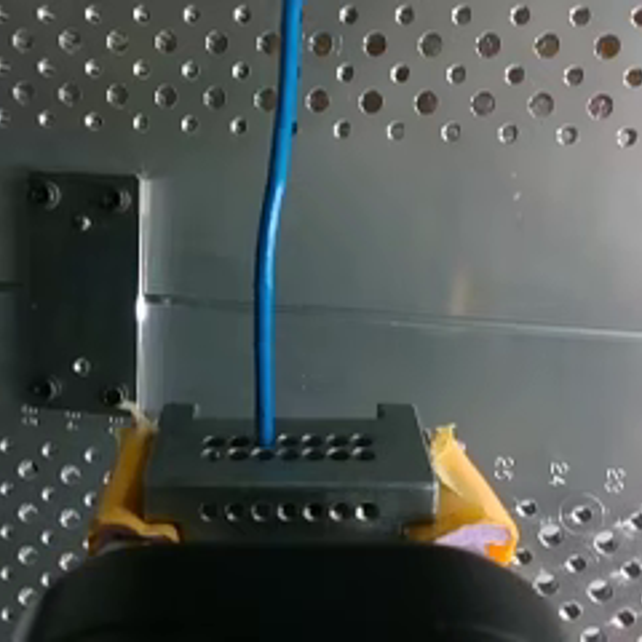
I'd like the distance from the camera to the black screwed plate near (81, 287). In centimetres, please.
Somewhere near 33.1 cm.

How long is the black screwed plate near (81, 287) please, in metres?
I'd put the black screwed plate near (81, 287) at 0.096 m.

